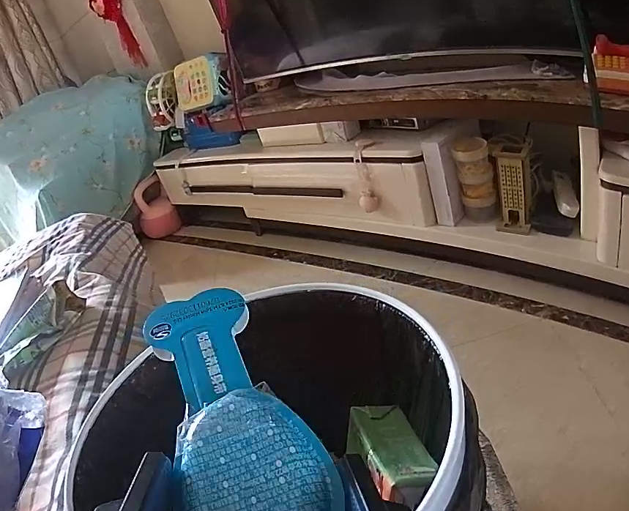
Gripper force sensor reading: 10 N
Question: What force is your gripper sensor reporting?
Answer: 10 N

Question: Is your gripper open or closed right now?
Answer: Your gripper is partly open, with its fingers on either side of the blue packet.

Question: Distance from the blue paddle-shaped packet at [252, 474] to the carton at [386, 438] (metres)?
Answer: About 0.14 m

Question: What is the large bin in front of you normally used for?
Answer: It is normally used for holding rubbish.

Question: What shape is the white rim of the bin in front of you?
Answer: The rim is round, like a ring.

